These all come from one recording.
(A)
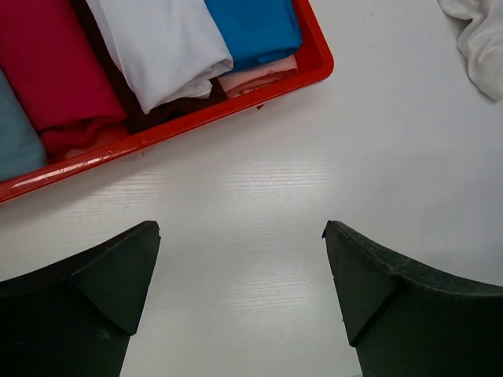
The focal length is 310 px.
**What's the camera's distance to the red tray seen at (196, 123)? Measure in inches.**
11.1 inches.

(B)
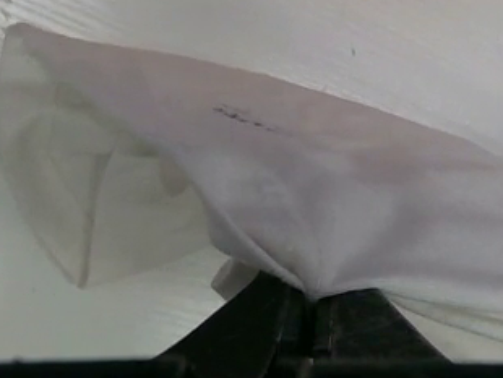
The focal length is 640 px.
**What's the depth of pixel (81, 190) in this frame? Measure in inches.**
13.4 inches.

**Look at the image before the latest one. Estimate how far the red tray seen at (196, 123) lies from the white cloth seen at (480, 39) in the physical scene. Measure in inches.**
20.2 inches.

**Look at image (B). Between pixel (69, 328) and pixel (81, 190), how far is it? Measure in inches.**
2.9 inches.

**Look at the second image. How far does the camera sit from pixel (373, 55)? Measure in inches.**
14.7 inches.

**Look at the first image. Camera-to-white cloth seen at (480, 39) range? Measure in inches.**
19.7 inches.

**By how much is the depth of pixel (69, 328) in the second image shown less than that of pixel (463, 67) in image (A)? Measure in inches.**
6.0 inches.

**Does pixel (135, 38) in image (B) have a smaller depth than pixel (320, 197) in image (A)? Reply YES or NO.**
YES.

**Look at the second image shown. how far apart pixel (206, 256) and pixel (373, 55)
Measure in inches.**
6.0 inches.

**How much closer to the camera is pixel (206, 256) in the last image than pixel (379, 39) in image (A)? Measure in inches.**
3.4 inches.

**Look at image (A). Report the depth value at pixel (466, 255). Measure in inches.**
18.5 inches.

